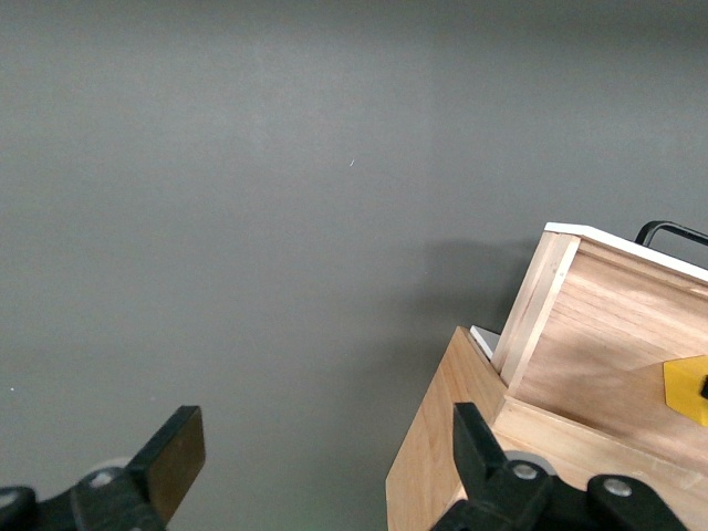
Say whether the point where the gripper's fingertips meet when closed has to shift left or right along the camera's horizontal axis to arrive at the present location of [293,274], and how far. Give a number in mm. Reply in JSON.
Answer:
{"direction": "left", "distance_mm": 74}

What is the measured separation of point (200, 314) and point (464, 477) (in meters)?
0.512

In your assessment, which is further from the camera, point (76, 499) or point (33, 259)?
point (33, 259)

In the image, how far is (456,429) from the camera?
14.5cm

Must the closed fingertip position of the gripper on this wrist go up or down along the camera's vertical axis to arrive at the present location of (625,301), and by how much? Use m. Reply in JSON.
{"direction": "up", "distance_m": 0.030}

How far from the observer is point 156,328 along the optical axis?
591 millimetres

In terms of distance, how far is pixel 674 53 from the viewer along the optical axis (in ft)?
1.650

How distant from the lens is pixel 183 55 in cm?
52.0

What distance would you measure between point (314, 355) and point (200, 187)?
10.59 inches

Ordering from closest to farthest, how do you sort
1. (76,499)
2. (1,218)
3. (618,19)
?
1. (76,499)
2. (618,19)
3. (1,218)

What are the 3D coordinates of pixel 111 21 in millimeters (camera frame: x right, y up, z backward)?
(-298, 302, -515)

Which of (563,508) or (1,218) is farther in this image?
(1,218)

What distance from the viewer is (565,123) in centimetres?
52.3

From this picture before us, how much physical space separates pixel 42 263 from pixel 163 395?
9.55 inches

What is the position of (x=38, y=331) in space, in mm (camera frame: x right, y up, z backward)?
(-449, -86, -597)

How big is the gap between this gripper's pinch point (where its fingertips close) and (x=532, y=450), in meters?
0.288

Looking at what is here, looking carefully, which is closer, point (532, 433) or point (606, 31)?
point (532, 433)

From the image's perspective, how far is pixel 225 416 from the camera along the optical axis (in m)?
0.615

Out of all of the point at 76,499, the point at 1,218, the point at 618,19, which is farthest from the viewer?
the point at 1,218

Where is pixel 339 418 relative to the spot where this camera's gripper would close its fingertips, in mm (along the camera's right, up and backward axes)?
(-16, -149, -445)

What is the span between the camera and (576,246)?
1.252 feet

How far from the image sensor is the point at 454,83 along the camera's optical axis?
1.699 feet

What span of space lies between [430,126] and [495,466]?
1.564ft

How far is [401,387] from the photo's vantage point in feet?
1.959

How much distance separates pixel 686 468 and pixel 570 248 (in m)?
0.221

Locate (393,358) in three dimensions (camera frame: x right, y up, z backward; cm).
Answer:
(4.9, -12.2, -58.9)

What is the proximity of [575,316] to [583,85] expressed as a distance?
0.284 meters
